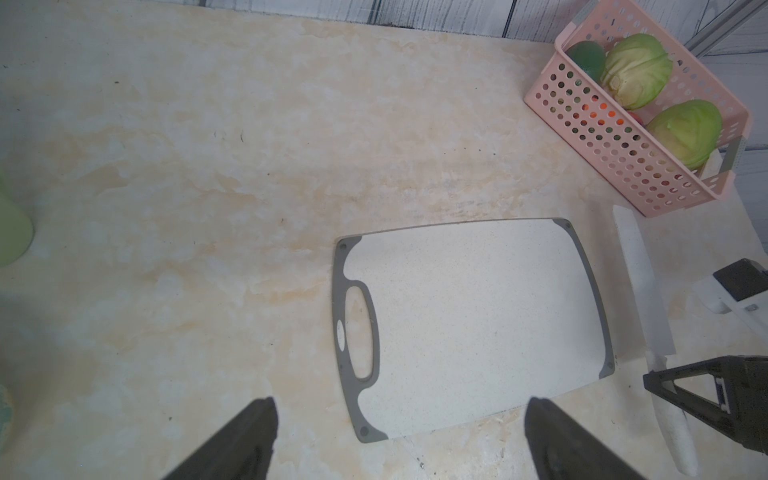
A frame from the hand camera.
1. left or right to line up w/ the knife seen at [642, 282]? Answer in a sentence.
Aligning the TCP with the knife seen at [642, 282] requires a shift to the right.
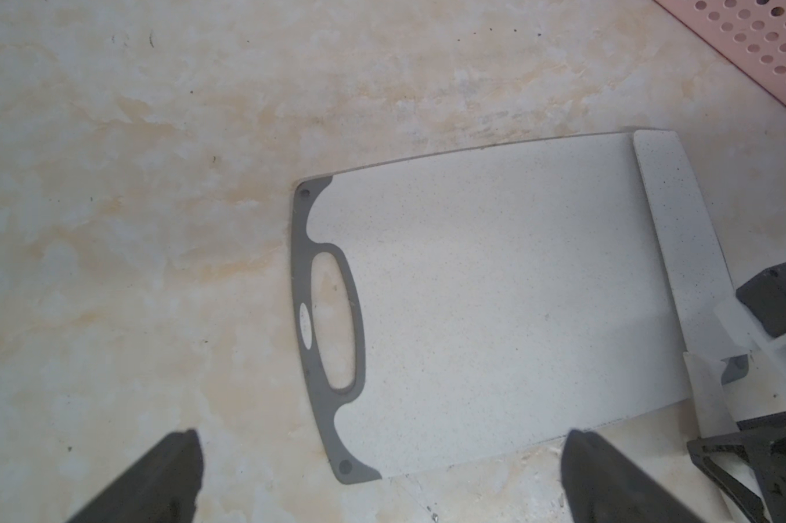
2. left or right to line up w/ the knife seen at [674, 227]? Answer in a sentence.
Aligning the TCP with the knife seen at [674, 227] requires a shift to the right.
